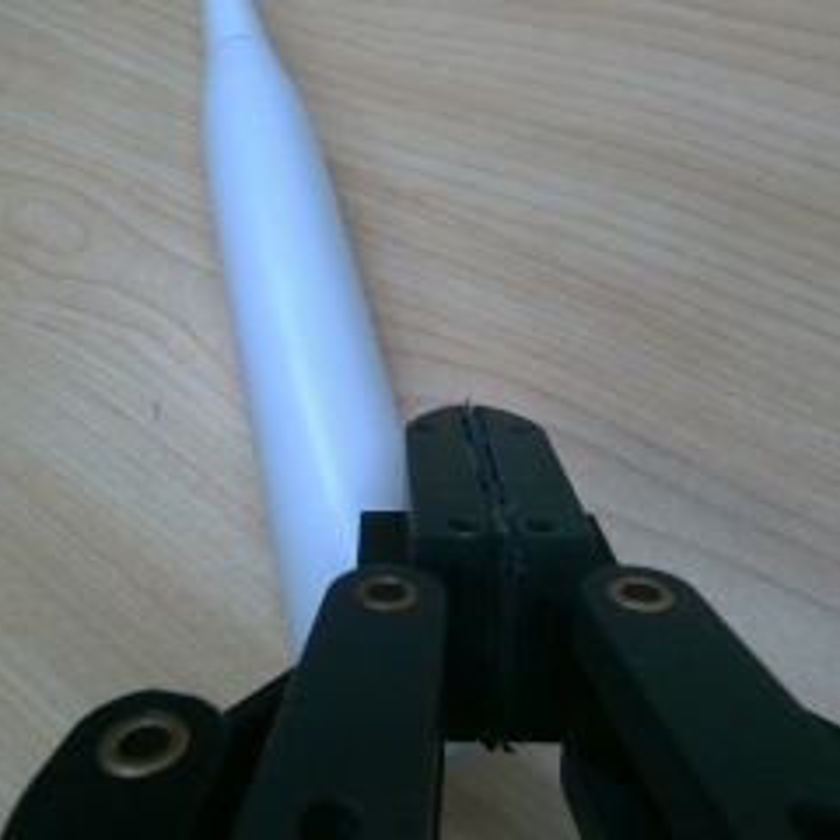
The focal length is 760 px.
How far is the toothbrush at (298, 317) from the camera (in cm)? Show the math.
Real size ≈ 2.5 cm
Endpoints: (236, 330), (366, 305)
Size in the image = √((366 - 236)² + (330 - 305)²) = 132 px
Depth = focal length · real size / size in the image = 760 · 2.5 / 132 = 14.4 cm
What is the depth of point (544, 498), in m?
0.086
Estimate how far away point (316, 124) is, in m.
0.175
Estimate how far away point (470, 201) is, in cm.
16.0
